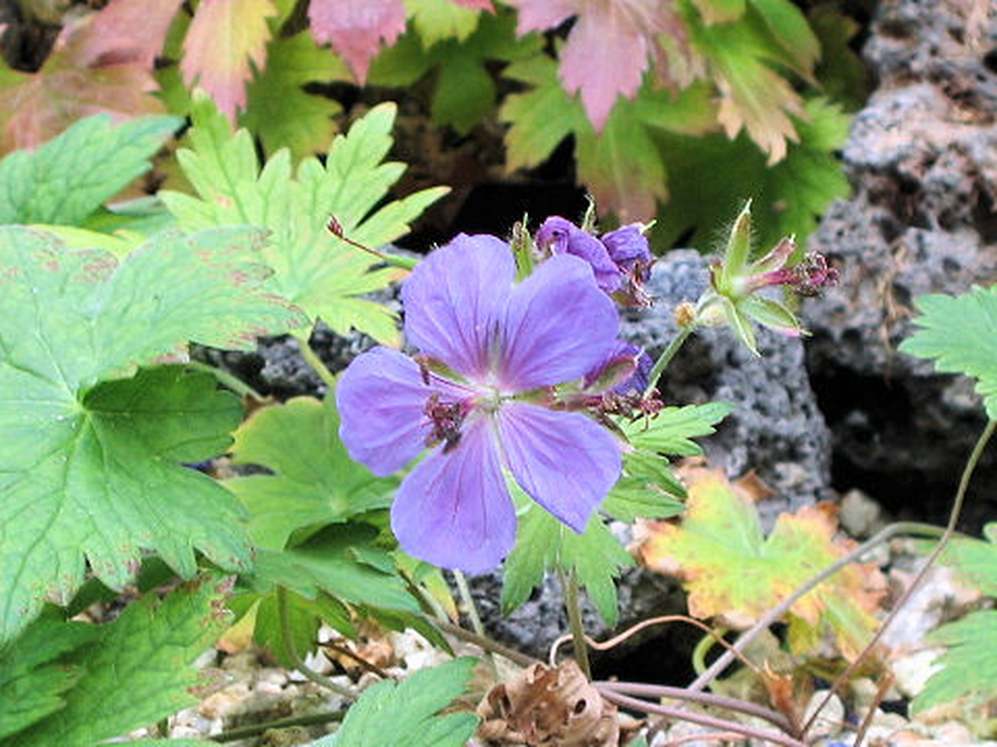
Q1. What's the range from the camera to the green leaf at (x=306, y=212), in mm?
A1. approximately 333 millimeters

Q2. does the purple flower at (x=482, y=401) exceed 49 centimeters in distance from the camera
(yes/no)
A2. no

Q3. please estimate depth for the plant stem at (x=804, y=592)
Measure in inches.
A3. approximately 12.8 inches

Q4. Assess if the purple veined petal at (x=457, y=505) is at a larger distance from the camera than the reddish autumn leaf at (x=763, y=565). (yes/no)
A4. no

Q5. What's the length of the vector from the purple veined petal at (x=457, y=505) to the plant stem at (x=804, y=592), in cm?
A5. approximately 10.1 centimeters

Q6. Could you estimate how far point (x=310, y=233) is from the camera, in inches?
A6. approximately 13.0 inches

